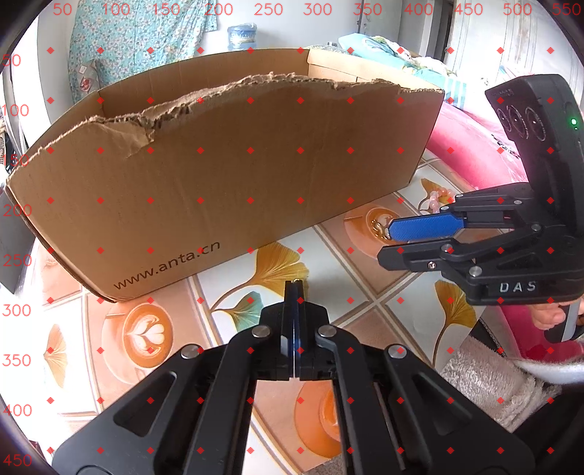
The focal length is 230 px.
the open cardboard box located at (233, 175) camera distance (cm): 10.1
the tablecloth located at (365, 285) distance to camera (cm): 14.3
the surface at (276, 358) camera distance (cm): 7.1
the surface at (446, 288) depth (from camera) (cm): 14.1
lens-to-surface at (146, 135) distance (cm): 6.3
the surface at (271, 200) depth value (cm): 12.8
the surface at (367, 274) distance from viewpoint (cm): 14.8
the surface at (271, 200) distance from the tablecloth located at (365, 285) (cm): 8.3
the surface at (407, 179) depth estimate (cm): 20.9
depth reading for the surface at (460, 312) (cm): 12.7
